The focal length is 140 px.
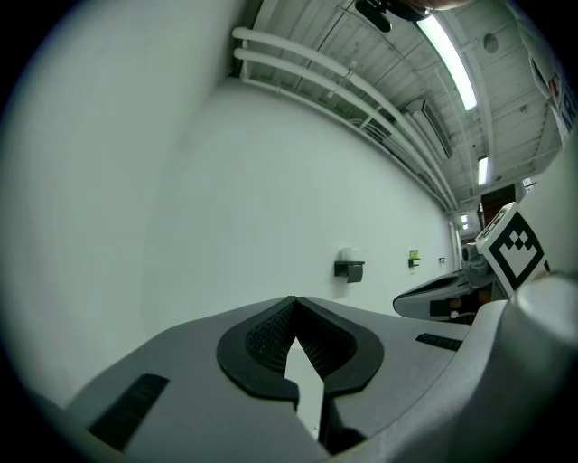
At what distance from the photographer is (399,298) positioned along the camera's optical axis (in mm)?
139

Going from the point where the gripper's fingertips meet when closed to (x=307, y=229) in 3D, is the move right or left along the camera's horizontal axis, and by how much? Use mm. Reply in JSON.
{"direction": "right", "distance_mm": 78}

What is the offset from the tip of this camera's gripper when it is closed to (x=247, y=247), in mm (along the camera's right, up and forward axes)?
(-227, -37, 522)

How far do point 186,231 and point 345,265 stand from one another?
857mm

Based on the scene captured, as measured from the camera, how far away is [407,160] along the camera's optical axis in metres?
1.654

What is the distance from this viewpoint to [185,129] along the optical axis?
56.9 cm

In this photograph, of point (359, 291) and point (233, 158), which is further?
point (359, 291)

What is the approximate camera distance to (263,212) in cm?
70.0

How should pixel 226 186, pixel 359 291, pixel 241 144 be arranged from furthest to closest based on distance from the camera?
pixel 359 291 → pixel 241 144 → pixel 226 186

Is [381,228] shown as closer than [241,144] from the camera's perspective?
No

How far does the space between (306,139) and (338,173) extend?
1.175 ft

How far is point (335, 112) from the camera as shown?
129.0 centimetres

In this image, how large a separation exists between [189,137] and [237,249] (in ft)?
2.322

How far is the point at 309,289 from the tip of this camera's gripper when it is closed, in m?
0.687

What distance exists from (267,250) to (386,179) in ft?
5.077

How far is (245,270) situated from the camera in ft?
1.991

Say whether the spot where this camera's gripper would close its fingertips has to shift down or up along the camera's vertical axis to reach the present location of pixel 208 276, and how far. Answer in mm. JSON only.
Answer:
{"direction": "down", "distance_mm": 159}

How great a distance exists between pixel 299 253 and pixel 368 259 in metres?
0.596

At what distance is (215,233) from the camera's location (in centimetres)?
58.1

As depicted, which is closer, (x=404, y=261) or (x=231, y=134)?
(x=231, y=134)

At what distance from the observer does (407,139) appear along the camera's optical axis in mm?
1252

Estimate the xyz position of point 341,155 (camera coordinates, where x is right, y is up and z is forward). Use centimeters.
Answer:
(43.0, 64.6, 108.4)

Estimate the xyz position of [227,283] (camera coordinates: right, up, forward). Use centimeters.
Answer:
(-29.8, -25.0, 56.1)

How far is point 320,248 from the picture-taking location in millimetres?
806

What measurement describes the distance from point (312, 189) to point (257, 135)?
50.6 centimetres

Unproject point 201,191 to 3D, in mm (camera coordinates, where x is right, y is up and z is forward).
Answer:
(-443, 181, 584)

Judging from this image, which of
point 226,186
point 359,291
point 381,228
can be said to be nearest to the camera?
point 226,186
